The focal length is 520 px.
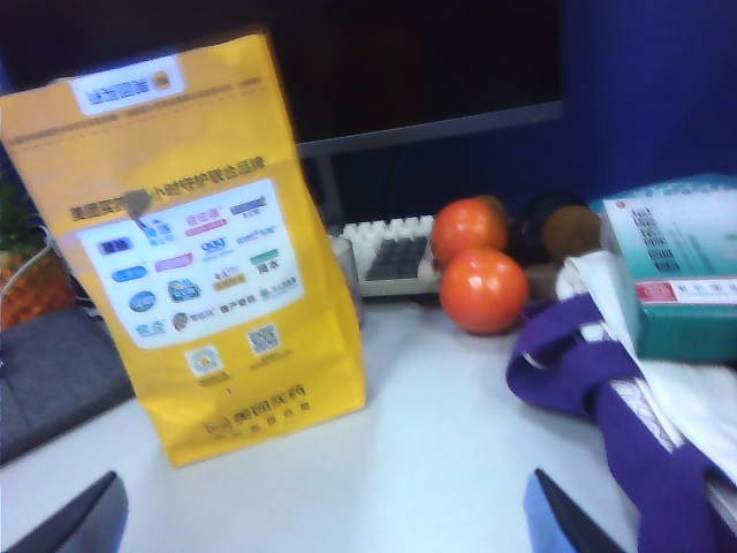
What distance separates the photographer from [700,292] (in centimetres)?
29.9

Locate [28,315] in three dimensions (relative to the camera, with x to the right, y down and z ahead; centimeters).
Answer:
(-44.3, 5.1, 67.2)

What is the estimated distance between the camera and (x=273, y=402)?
396 mm

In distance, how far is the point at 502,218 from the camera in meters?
0.52

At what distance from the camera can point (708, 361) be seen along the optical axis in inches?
11.78

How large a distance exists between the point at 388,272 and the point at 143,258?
0.934 ft

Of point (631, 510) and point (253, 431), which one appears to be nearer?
point (631, 510)

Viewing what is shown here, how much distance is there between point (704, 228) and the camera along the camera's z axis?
1.147ft

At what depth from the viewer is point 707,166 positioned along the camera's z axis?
57.6 cm

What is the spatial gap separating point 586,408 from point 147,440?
342mm

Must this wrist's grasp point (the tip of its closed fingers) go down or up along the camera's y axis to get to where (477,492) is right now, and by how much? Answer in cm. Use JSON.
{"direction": "down", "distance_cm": 9.6}

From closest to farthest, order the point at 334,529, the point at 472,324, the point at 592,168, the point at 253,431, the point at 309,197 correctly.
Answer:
the point at 334,529 < the point at 309,197 < the point at 253,431 < the point at 472,324 < the point at 592,168

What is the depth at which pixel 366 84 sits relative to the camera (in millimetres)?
511

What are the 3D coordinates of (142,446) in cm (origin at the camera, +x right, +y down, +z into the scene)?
(-19.1, 14.1, 43.1)

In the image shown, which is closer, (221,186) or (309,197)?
(221,186)

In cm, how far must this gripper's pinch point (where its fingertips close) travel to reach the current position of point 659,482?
22.1

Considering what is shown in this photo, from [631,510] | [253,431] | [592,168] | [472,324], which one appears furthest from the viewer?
[592,168]

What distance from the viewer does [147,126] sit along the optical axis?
0.29m

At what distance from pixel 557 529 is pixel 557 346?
30.1cm

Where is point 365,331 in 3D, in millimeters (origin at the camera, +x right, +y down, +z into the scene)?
(-10, 57, 529)

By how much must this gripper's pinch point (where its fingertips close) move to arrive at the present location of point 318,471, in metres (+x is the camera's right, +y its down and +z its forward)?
(-0.030, 0.099, 0.269)

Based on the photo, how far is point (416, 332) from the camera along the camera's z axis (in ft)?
1.67

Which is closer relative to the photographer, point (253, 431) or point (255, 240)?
point (255, 240)

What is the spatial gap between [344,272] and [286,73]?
210mm

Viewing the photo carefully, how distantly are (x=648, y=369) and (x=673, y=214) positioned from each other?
12.8cm

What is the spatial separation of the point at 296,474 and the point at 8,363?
398 mm

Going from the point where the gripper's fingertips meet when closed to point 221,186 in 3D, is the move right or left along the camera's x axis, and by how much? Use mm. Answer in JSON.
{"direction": "left", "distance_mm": 86}
